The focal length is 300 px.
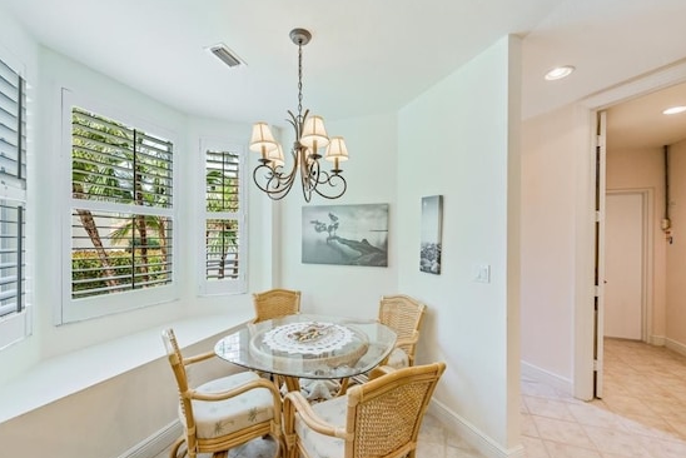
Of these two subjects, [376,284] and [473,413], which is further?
[376,284]

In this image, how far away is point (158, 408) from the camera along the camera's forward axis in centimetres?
197

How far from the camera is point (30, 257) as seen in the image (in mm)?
1817

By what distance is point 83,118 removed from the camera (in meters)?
2.22

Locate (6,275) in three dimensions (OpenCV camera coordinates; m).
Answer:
(-1.95, 0.28, 1.64)

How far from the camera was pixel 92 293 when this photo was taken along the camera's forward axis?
2206 millimetres

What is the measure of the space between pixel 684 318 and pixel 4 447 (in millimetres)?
6207

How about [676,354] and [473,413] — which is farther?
[676,354]

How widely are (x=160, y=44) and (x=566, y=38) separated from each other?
2.59 meters

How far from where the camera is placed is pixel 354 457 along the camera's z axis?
1198 millimetres

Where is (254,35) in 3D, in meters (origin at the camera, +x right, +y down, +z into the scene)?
(-0.56, -1.20, 1.92)

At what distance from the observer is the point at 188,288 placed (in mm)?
3034

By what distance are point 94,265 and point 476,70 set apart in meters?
3.17

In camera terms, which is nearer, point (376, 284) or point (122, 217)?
point (122, 217)

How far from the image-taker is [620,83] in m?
2.61

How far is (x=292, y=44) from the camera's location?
201 centimetres

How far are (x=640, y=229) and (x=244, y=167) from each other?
5236 mm

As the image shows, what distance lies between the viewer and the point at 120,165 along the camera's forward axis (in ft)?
8.06

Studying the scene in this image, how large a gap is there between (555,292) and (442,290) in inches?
52.9

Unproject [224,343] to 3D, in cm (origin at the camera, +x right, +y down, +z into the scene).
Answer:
(-80, 77, 196)

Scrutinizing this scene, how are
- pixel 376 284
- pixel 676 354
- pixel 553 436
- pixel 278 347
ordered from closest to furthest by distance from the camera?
pixel 278 347, pixel 553 436, pixel 376 284, pixel 676 354

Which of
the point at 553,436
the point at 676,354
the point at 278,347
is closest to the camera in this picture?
the point at 278,347

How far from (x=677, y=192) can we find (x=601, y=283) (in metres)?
2.37
